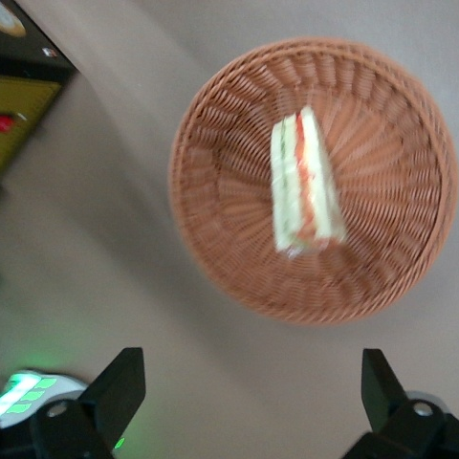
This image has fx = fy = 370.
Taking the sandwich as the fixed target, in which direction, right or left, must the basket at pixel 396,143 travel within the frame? Left
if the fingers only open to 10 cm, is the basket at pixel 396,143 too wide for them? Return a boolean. True
